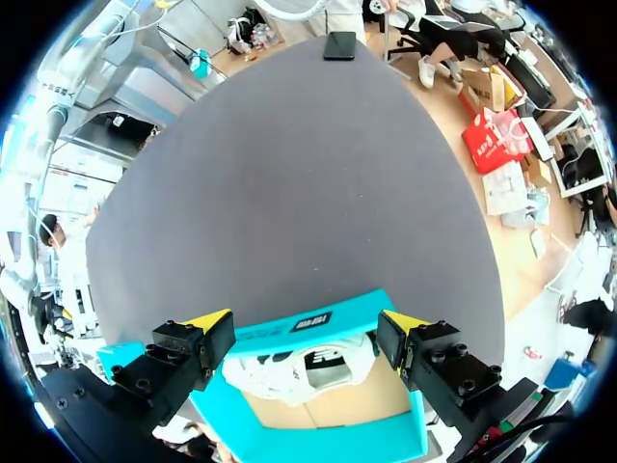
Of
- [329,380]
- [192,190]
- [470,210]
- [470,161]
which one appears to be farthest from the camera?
[470,161]

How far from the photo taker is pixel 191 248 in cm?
40.9

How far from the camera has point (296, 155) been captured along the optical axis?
0.361 m

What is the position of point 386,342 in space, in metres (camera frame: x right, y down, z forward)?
(0.042, 0.057, 0.092)

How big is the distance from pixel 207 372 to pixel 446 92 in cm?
174.6

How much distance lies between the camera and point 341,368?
26.2cm

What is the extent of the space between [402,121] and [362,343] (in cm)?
38.6

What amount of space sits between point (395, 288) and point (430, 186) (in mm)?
185

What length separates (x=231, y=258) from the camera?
1.245ft

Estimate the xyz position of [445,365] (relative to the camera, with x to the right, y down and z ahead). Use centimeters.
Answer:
(4.8, 4.5, 4.8)

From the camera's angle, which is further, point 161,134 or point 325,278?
point 161,134

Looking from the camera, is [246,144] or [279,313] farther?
[246,144]

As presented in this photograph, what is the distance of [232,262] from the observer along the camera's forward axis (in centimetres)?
37.8

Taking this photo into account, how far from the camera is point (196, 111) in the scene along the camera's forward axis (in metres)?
0.448

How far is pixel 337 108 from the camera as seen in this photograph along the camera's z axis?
347mm

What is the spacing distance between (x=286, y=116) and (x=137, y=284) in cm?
64.8

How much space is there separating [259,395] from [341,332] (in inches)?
8.37

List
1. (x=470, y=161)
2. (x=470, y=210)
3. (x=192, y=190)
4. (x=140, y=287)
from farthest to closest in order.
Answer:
(x=470, y=161) > (x=140, y=287) > (x=192, y=190) > (x=470, y=210)

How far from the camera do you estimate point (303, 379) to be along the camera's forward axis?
0.222 metres

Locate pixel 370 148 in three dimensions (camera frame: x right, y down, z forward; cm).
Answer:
(11.4, -15.7, 32.9)

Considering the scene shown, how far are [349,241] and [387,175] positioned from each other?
13.2cm

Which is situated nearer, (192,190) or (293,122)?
(293,122)

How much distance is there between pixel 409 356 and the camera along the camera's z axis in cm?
6.9
